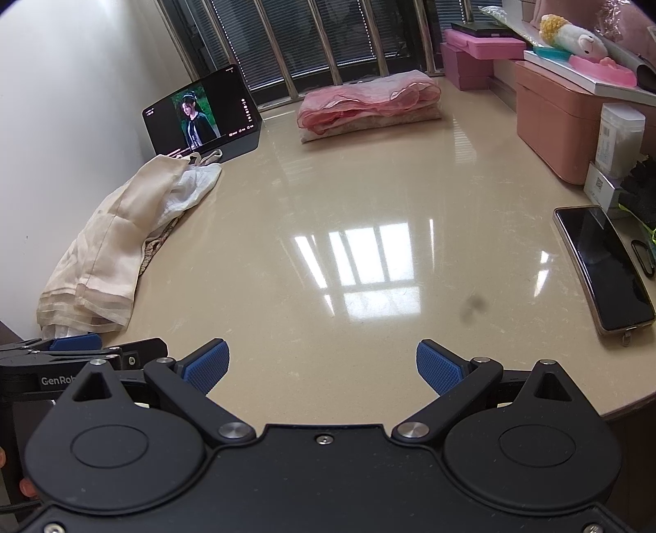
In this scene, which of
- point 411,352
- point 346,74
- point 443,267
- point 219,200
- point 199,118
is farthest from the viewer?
point 346,74

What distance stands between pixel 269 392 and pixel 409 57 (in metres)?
0.888

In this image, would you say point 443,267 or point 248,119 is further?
point 248,119

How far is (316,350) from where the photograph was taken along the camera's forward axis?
0.857 ft

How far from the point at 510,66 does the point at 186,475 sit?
683 mm

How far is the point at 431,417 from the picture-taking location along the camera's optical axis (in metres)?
0.058

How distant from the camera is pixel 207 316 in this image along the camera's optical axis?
32.5 centimetres

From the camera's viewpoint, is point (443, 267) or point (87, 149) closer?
point (443, 267)

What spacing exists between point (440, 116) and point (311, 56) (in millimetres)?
469

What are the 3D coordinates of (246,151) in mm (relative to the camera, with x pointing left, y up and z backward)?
(164, 249, -613)

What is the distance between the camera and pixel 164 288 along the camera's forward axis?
386mm

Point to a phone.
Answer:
(603,267)

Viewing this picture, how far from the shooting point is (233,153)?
24.76 inches

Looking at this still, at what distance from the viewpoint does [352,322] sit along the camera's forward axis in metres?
0.270

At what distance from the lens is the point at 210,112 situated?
2.150 feet

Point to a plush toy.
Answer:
[570, 35]

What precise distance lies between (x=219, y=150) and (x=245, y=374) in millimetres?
558

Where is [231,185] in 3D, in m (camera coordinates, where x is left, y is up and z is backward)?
(0.163, 0.146, -0.522)

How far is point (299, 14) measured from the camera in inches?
24.12
